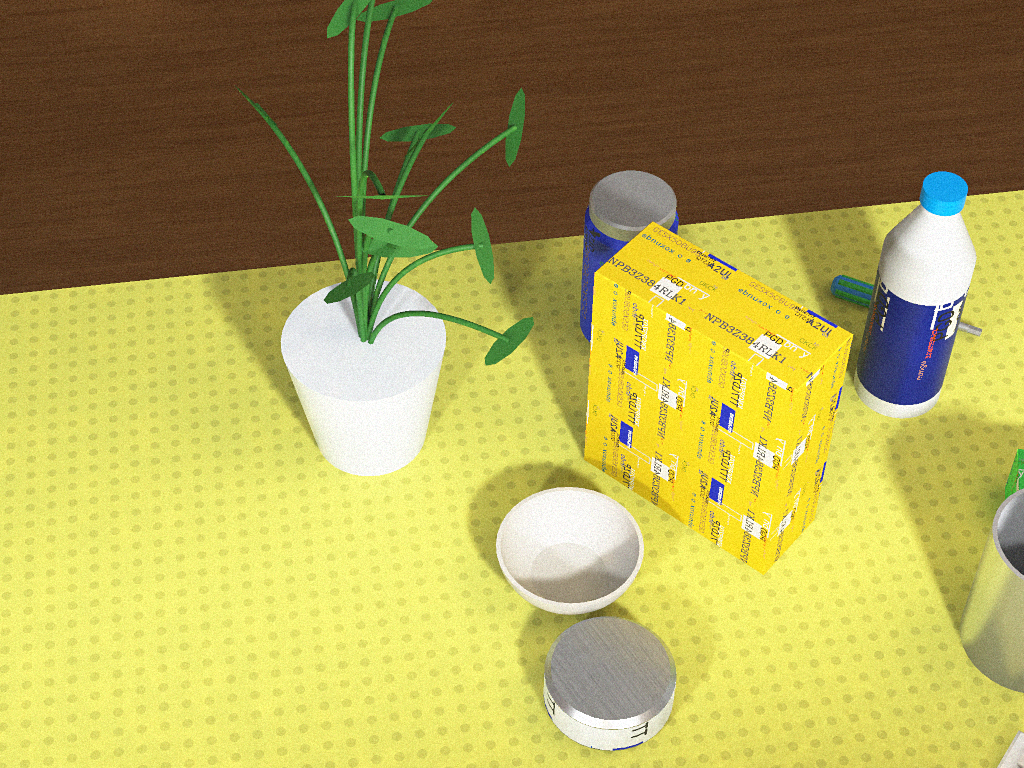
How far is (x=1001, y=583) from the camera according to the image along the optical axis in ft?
3.879

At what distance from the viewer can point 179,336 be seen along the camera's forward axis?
1.442 m

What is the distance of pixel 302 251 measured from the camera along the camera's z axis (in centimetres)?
270.4

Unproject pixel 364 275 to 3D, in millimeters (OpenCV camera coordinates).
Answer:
(-92, -68, 1173)

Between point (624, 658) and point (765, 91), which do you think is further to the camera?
point (765, 91)

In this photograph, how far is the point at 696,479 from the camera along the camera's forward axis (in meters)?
1.282

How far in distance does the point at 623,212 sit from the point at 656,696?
351mm

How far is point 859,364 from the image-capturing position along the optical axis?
54.81 inches

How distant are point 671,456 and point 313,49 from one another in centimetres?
186.2

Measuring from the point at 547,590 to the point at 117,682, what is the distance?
29.3cm

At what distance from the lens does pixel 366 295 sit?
49.76 inches

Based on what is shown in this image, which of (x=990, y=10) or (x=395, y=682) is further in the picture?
(x=990, y=10)

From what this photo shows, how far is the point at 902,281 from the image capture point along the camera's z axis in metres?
1.294

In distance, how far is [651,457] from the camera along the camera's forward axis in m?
1.303

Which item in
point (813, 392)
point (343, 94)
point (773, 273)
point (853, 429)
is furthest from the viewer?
point (343, 94)

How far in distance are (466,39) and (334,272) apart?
1.603 m

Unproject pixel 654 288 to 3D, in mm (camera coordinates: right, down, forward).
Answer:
(91, -61, 1207)
